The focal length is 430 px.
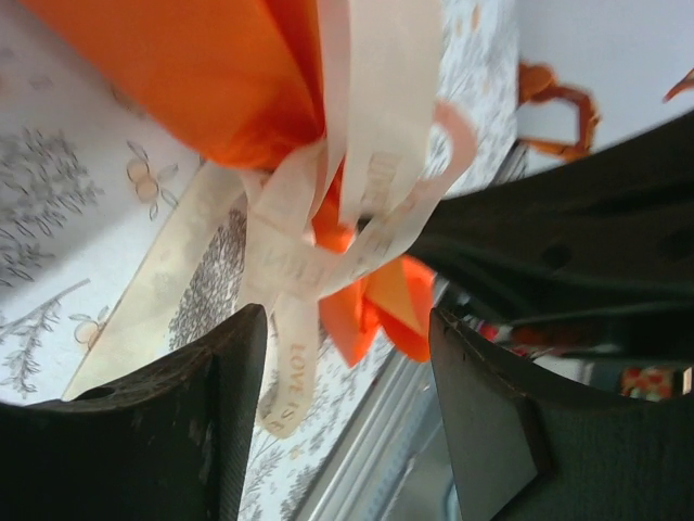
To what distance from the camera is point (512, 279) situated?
0.161 m

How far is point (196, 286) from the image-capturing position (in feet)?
0.644

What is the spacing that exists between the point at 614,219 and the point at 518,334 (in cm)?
7.3

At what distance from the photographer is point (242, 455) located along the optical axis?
11.7cm

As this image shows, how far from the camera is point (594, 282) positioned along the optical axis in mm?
117

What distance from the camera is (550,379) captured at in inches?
3.25

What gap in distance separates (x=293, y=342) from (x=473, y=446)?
0.536 ft

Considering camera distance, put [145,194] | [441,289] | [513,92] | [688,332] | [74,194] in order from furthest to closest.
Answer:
1. [513,92]
2. [441,289]
3. [145,194]
4. [74,194]
5. [688,332]

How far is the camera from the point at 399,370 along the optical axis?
0.425m

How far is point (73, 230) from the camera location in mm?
147

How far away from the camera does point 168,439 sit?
7.0 centimetres

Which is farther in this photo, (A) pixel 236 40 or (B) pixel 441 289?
(B) pixel 441 289

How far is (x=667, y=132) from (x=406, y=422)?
420 millimetres

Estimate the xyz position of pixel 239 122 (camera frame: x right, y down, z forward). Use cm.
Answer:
(-3.9, -5.2, 15.7)

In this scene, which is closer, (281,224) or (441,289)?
(281,224)

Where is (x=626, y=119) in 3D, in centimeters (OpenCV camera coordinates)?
(40.6, -20.2, 60.2)

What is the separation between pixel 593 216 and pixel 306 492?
0.946 ft
